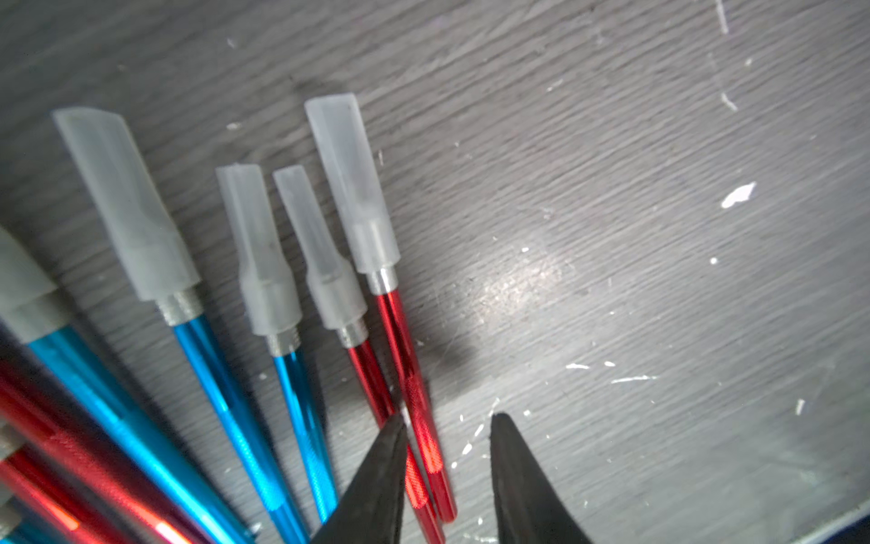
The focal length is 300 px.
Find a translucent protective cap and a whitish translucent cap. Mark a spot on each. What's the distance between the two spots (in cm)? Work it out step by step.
Translucent protective cap: pixel (333, 112), depth ≈ 7.7 cm
Whitish translucent cap: pixel (143, 233), depth ≈ 7.2 cm
Gap in the image plane ≈ 5.3 cm
Depth gap = 7.7 - 7.2 = 0.5 cm
Total distance = √(gap in the image plane² + depth gap²) = √(5.3² + 0.5²) = 5.3 cm
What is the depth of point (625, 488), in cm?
13.9
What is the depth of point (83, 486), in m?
0.10
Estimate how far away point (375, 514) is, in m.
0.06
